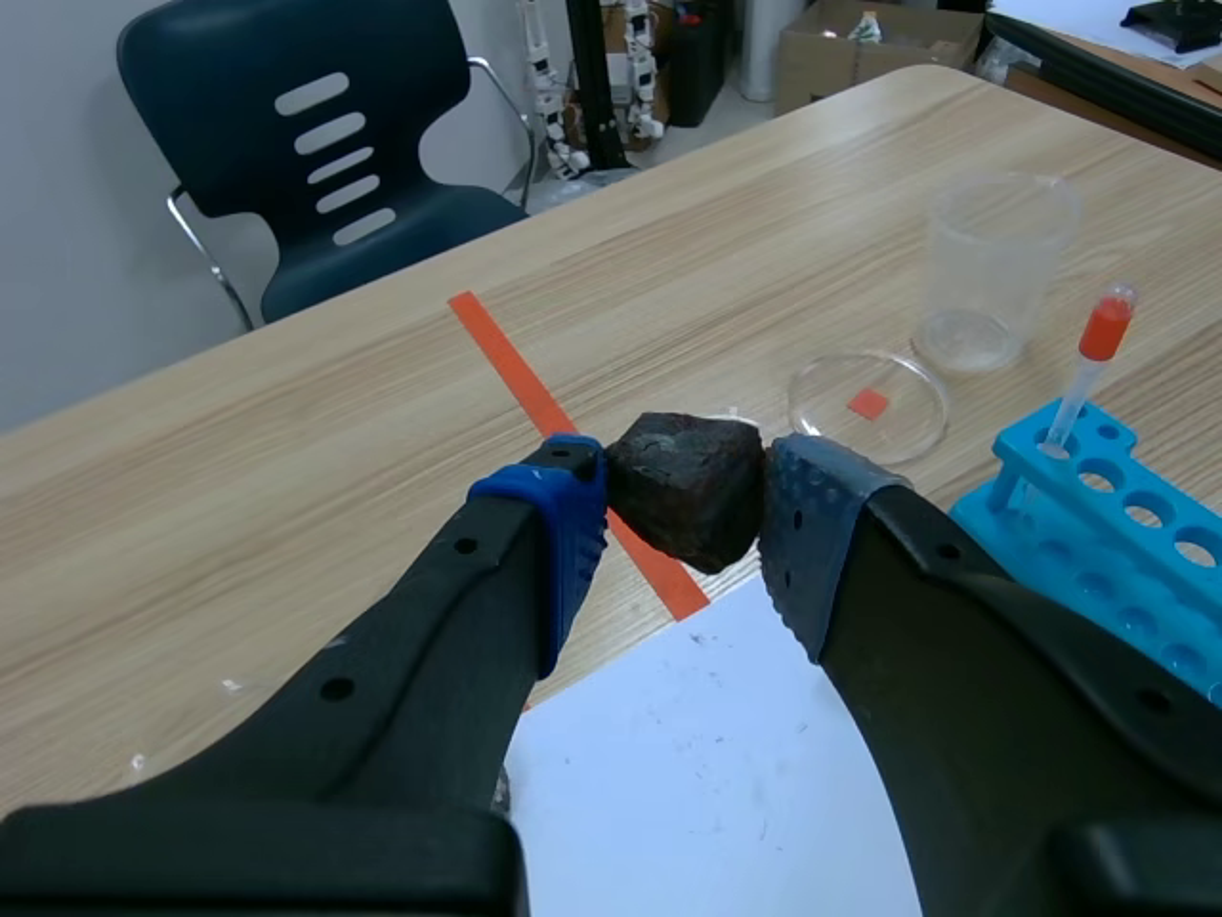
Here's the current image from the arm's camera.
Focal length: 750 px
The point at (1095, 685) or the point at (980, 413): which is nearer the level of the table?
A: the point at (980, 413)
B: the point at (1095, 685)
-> A: the point at (980, 413)
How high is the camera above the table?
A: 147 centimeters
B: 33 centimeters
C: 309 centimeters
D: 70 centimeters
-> B: 33 centimeters
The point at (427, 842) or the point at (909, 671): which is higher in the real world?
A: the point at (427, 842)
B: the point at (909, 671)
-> A: the point at (427, 842)
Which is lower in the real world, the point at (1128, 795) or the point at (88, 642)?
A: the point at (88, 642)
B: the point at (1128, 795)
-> A: the point at (88, 642)
